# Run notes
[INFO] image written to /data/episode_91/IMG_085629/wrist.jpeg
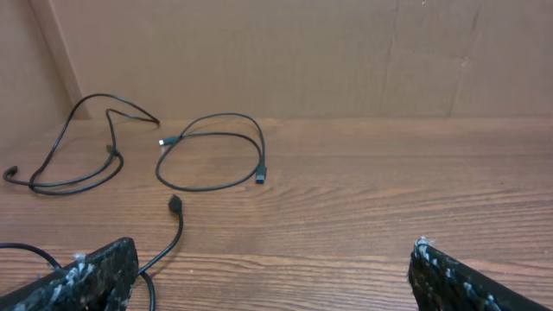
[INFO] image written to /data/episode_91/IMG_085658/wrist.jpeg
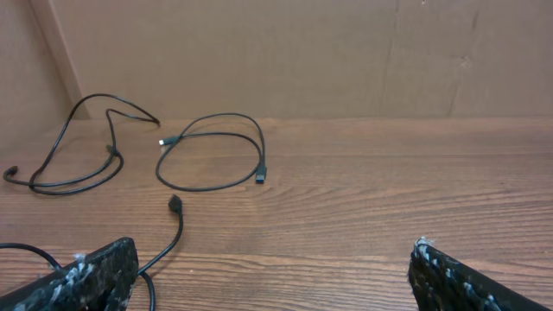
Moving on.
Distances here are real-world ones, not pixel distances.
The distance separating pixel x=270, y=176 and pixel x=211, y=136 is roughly 19 centimeters.
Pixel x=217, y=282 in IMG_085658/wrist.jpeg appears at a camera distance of 27 centimeters.
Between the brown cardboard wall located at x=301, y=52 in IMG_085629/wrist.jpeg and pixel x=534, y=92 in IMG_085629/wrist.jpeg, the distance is 47 centimeters.
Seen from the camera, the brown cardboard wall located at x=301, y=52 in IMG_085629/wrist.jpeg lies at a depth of 56 centimeters.
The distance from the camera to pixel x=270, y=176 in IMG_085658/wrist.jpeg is 43 centimeters.
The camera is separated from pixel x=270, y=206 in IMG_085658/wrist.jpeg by 37 centimeters.
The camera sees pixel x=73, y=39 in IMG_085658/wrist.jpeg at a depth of 58 centimeters.
